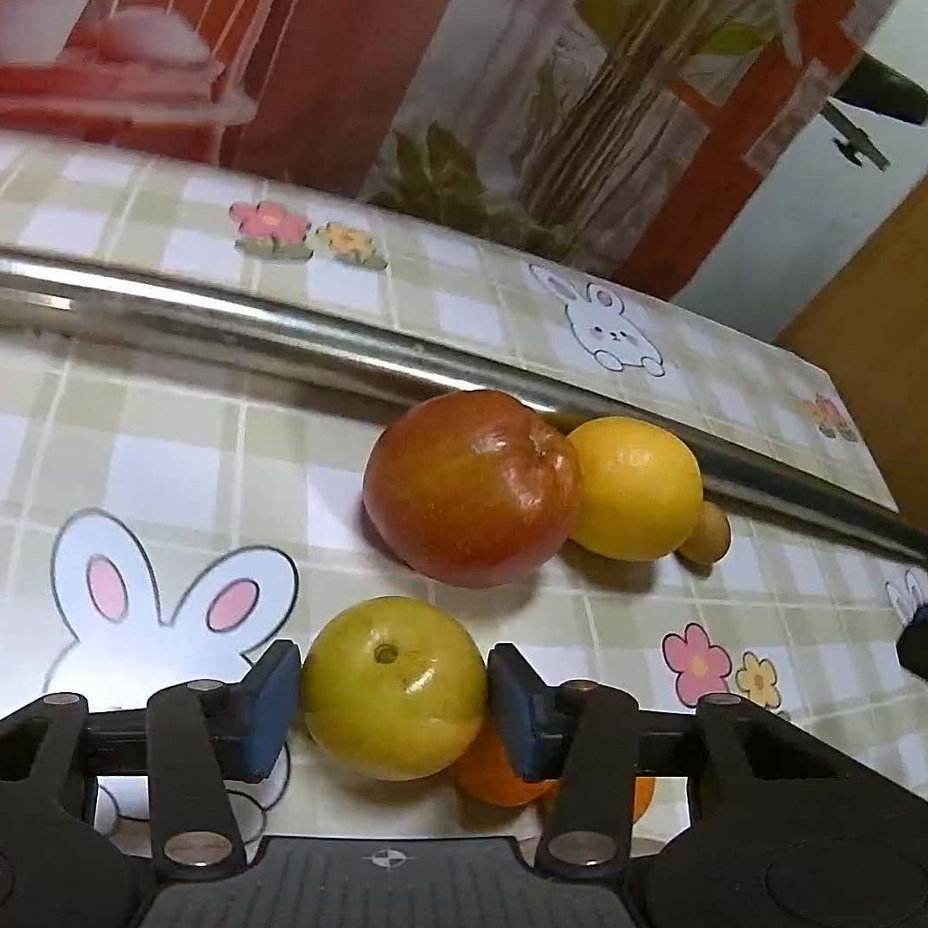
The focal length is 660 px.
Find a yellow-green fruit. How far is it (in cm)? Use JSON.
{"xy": [391, 676], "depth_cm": 14.1}
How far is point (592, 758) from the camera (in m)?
0.081
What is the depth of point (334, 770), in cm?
16.8
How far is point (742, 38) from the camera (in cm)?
40.4
